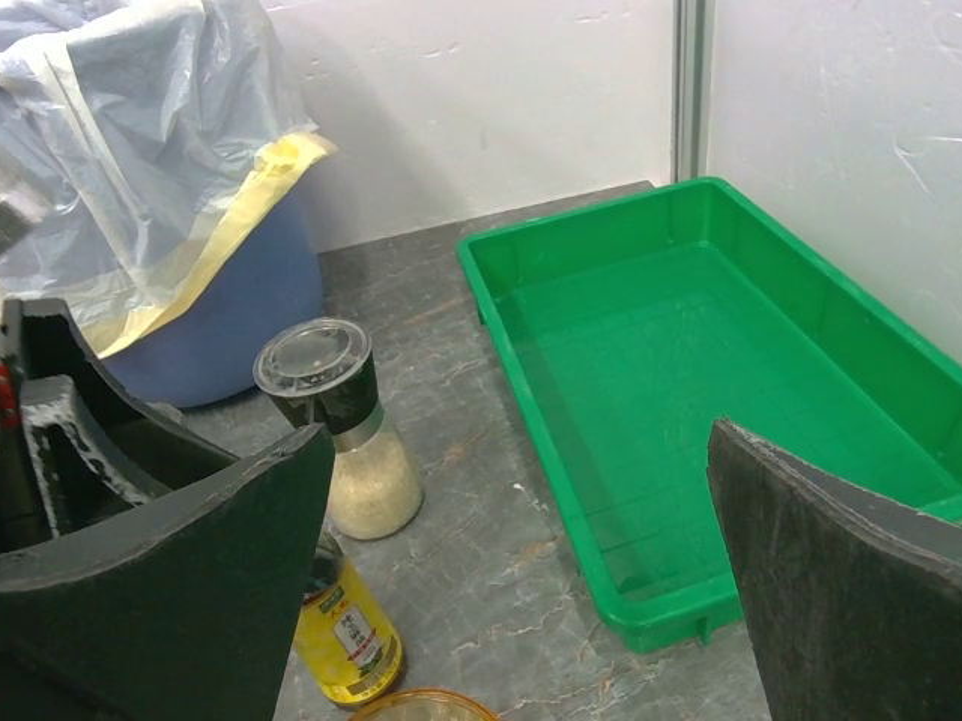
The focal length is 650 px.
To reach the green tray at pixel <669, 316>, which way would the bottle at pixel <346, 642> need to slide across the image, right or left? right
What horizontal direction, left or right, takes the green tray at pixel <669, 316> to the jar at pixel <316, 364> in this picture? left
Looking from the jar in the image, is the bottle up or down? down
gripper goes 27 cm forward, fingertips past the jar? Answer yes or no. yes
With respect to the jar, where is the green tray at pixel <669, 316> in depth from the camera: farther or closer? farther
